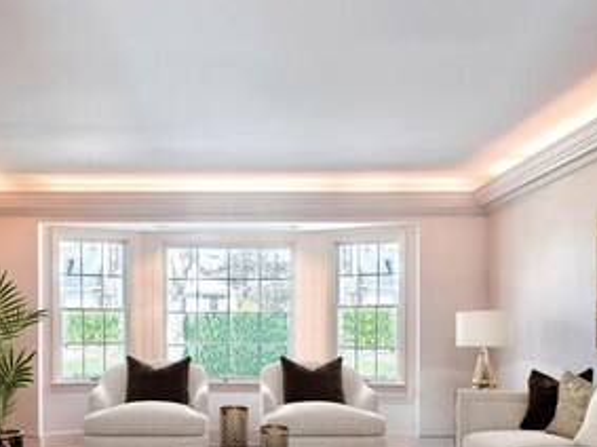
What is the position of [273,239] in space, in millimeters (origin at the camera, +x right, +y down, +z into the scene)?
(-281, 176, 7350)

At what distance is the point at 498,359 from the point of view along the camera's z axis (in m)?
6.50

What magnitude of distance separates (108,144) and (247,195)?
1678mm

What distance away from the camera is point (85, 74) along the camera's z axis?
150 inches

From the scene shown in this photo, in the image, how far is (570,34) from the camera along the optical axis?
3.57m

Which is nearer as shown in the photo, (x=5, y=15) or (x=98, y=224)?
(x=5, y=15)

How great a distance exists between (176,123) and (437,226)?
3.11 metres

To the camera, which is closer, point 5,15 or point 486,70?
point 5,15

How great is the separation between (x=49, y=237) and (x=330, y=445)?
3.38 meters

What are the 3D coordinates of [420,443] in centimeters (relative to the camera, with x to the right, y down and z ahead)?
(113, 208, 662)

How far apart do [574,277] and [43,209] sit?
4513 millimetres

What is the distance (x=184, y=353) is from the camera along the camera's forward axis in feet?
23.5

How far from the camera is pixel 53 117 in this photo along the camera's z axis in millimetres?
4518

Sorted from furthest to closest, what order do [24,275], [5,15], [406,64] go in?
[24,275] → [406,64] → [5,15]

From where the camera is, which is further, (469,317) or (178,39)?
(469,317)

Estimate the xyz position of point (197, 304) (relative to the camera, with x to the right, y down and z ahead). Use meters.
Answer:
(-1.06, 0.85, 7.23)

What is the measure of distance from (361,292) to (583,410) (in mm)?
3089

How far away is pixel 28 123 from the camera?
464 cm

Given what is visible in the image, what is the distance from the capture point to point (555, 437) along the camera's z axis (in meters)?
4.42

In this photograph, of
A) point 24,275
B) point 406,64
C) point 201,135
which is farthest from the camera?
point 24,275

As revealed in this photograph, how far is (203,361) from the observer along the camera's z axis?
716cm

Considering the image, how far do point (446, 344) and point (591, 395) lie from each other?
7.87ft

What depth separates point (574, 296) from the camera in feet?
17.2
